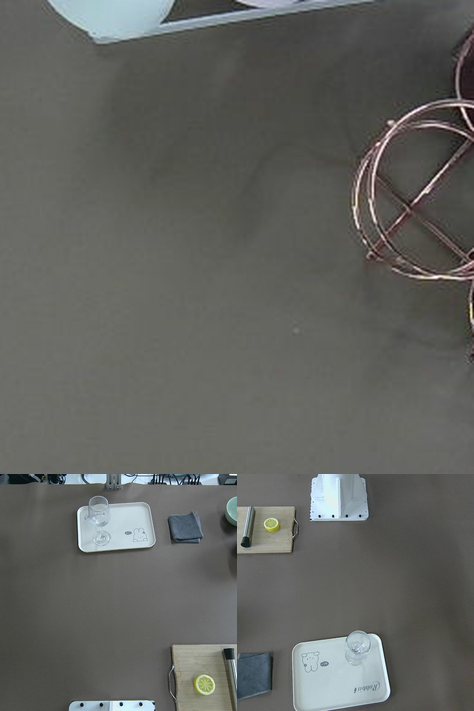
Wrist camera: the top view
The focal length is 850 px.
Depth of the spot at pixel (299, 393) from the viewer? In m, please. Roughly is fine. Leave out the unit. Answer: 0.51
Range to the spot at pixel (334, 183)? In m, please. Roughly is fine. Leave out the unit. Answer: 0.52
Distance of the spot at pixel (334, 183) relative to the spot at pixel (79, 385)? In m, please. Roughly is fine. Leave out the unit. Answer: 0.20
The spot at pixel (79, 385) is how far from the camera? In m, please. Roughly is fine. Leave out the unit. Answer: 0.52
